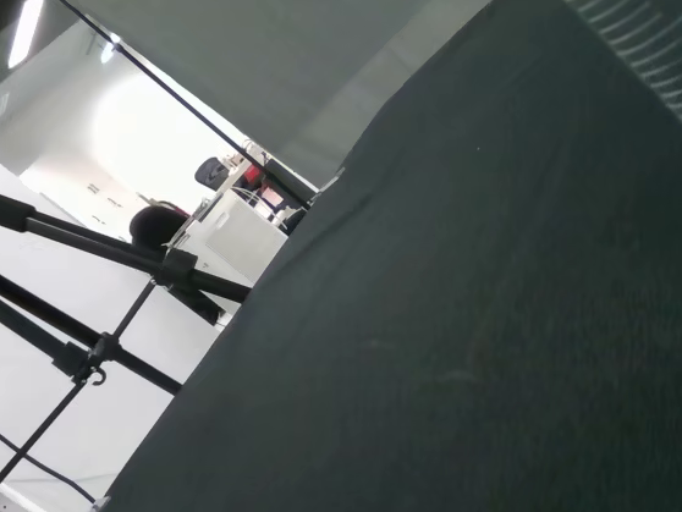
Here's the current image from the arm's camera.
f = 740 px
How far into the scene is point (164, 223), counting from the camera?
Roughly 3307 mm from the viewpoint.

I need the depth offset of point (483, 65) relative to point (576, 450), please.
Point (483, 65) is 413 mm farther back.

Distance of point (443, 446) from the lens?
220 mm.

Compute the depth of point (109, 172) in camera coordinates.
7509 mm or so.

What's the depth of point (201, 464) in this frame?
Somewhere near 433 mm.

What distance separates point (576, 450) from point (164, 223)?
I get 3252 mm.

